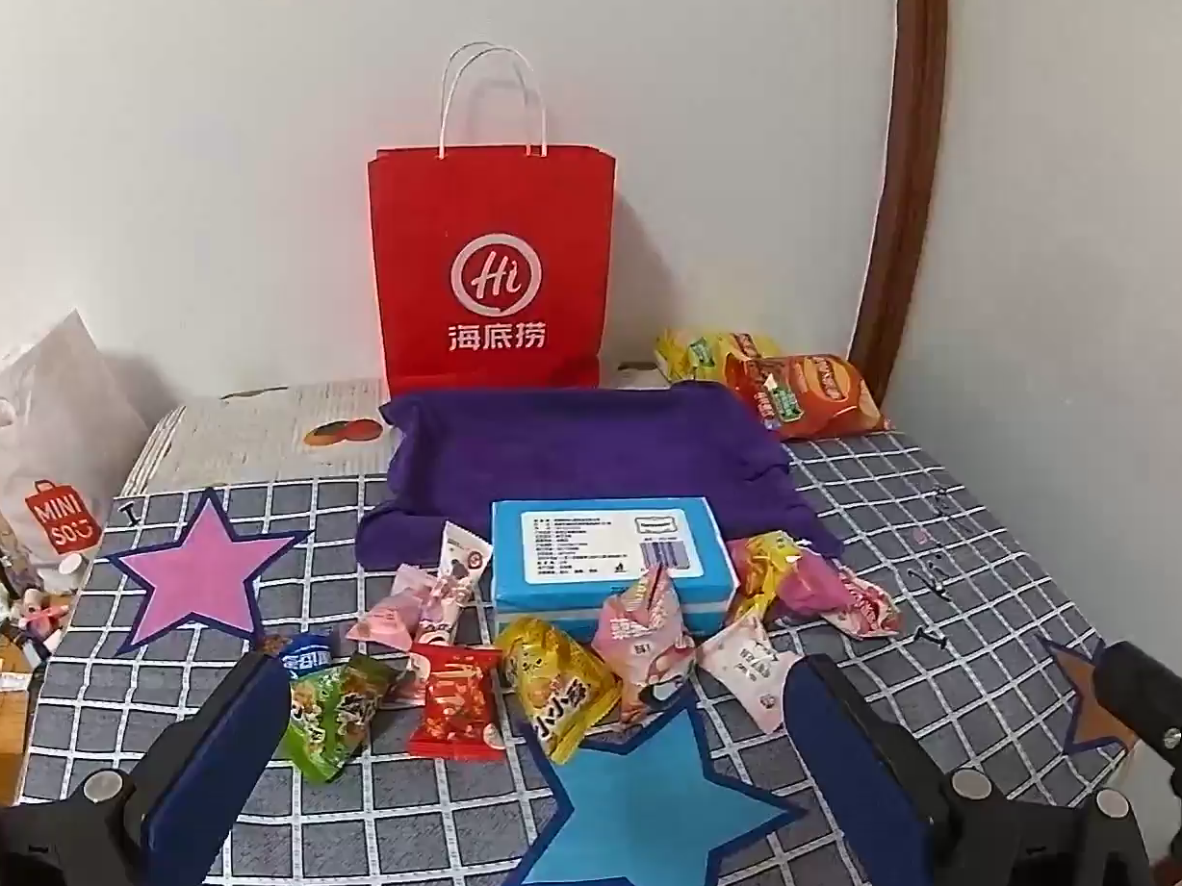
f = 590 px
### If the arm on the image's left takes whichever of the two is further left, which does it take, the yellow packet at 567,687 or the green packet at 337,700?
The green packet

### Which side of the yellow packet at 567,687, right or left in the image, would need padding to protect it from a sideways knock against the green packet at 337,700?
Left

